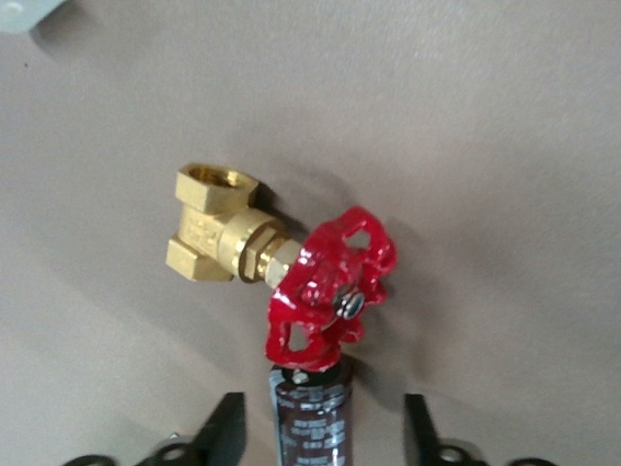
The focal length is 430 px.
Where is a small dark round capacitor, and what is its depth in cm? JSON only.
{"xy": [314, 440], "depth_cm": 14.6}
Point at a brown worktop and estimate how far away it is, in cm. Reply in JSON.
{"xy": [543, 165], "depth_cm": 12.3}
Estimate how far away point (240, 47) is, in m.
0.134
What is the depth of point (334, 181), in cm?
14.1
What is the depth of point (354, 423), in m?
0.175
